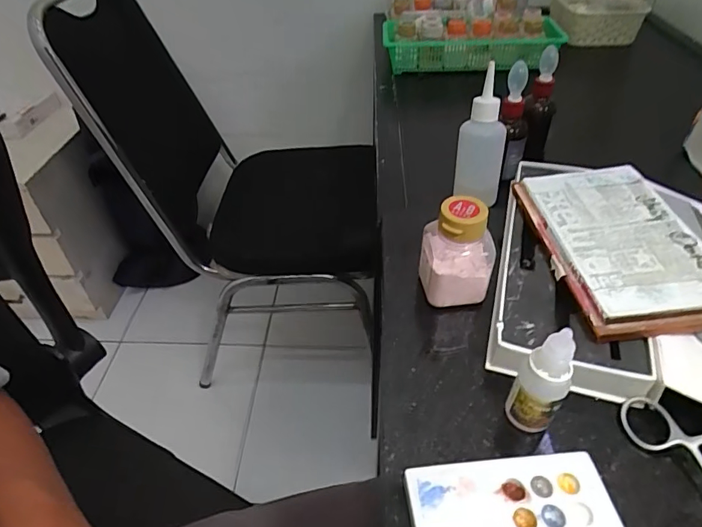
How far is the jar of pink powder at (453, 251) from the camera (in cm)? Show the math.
Endpoints: (457, 195), (457, 306)
Actual span ≈ 7.5 cm
Span in pixels = 306 − 195 = 111 px
Focal length ≈ 470 px
Distance from the camera = focal length × actual span / span in pixels = 470 × 7.5 / 111 = 31.8 cm
